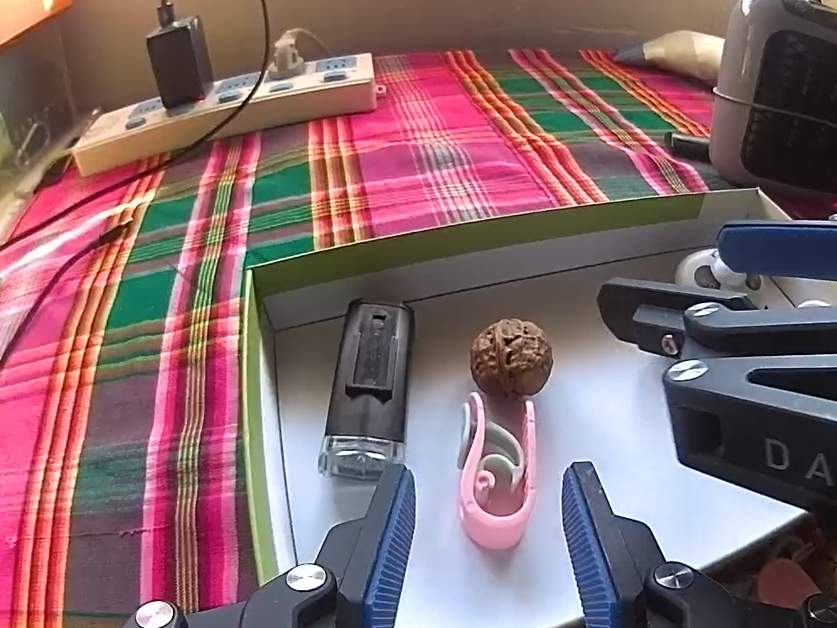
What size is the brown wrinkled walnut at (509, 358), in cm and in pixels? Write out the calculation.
Actual span ≈ 2.7 cm
Endpoints: (470, 358), (552, 358)
Apparent span = 552 - 470 = 82 px
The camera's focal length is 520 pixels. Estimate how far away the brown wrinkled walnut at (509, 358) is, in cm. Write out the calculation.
Distance = focal length · actual span / apparent span = 520 · 2.7 / 82 = 17.1 cm
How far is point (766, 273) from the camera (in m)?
0.16
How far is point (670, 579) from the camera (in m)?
0.08
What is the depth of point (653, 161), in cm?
30.3
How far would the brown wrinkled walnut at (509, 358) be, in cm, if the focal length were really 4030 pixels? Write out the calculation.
Distance = focal length · actual span / apparent span = 4030 · 2.7 / 82 = 132.7 cm
